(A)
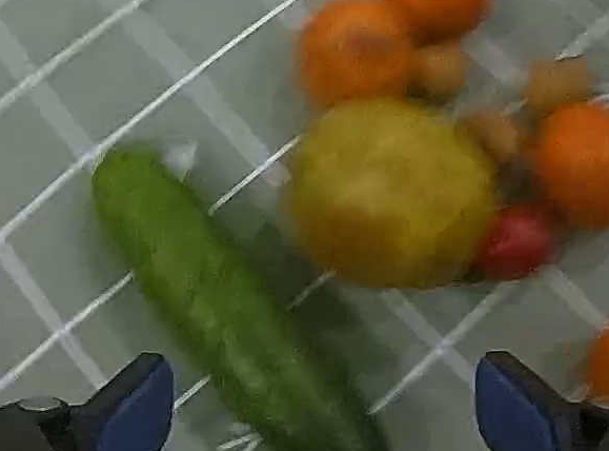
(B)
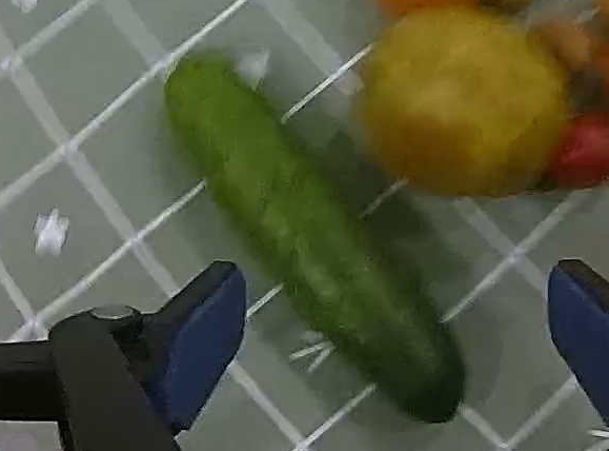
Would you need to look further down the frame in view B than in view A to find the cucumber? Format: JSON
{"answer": "no"}
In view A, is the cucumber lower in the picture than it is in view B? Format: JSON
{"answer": "yes"}
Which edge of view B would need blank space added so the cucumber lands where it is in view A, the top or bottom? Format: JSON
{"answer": "top"}
